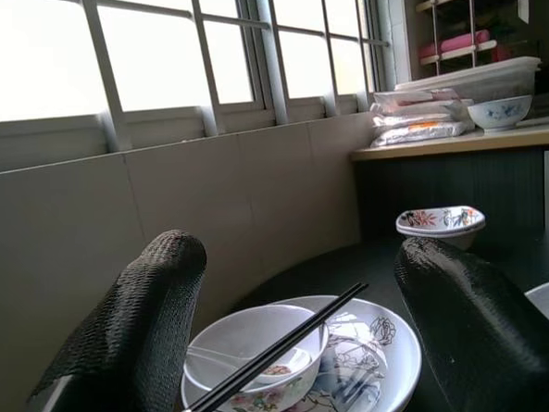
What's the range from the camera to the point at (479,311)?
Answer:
Roughly 0.066 m from the viewpoint.
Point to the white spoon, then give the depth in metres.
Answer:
(296,360), 0.355 m
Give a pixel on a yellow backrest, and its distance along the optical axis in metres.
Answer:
No yellow backrest in view, so I can't say.
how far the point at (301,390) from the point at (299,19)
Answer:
0.820 m
